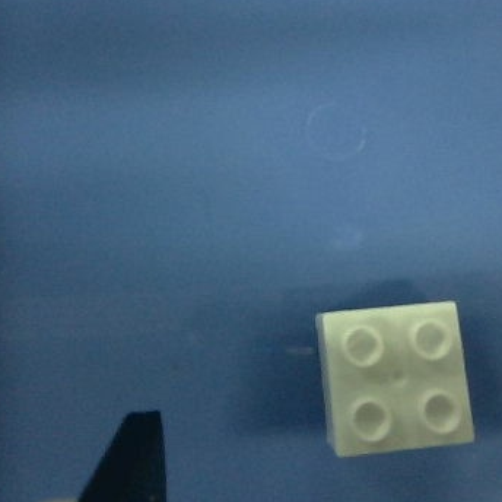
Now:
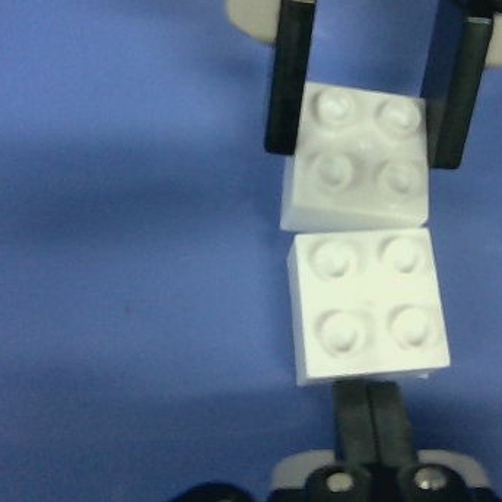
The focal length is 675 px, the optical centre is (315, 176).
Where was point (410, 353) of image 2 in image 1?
moved
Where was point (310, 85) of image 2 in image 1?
moved
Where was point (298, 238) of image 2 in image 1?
moved
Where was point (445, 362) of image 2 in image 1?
moved
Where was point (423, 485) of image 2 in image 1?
on the gripper
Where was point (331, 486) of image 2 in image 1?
on the gripper
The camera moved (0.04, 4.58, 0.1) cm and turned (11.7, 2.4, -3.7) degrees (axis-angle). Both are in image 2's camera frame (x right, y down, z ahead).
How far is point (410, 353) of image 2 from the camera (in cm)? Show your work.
Same point in image 1: it moved, so can't triangulate
Depth by eye ≈ 14.4 cm
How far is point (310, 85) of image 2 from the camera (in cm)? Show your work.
Same point in image 1: it moved, so can't triangulate
Depth by eye ≈ 16.2 cm
